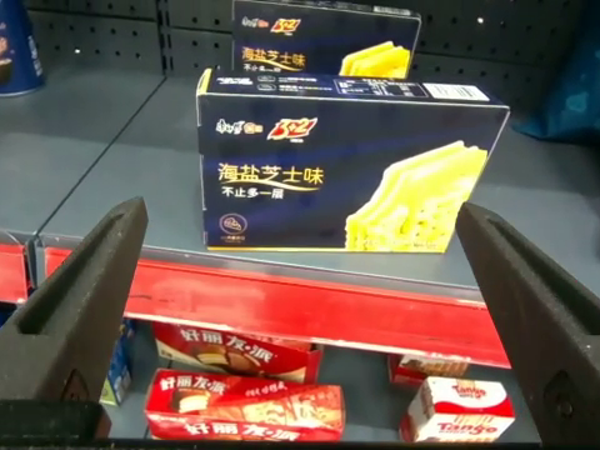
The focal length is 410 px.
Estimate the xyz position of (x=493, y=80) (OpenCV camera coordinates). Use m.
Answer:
(0.213, -0.160, 0.464)

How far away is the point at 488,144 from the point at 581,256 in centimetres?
12.0

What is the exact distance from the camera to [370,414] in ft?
1.75

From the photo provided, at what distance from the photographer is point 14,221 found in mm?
260

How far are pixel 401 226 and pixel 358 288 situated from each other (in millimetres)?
44

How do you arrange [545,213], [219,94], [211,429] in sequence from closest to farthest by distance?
1. [219,94]
2. [545,213]
3. [211,429]

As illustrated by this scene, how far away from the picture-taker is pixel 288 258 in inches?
9.62

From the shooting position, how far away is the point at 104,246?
0.320ft

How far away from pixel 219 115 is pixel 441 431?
17.13 inches

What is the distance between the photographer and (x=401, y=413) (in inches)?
21.24

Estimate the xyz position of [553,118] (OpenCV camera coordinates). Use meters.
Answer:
(0.226, -0.096, 0.378)

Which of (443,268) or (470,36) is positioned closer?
(443,268)

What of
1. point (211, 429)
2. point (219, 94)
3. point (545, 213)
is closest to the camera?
point (219, 94)

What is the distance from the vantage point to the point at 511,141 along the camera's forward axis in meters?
0.38

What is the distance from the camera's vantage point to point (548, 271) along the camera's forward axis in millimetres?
95

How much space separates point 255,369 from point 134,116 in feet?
1.13

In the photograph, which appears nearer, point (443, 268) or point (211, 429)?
point (443, 268)

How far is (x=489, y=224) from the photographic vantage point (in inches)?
4.44

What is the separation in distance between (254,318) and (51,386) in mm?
181

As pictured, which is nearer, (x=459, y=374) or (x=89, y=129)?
(x=89, y=129)

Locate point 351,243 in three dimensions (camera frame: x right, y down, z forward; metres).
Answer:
(0.031, 0.011, 0.249)

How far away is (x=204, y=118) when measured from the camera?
194mm

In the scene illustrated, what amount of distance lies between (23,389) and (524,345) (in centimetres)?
9.9
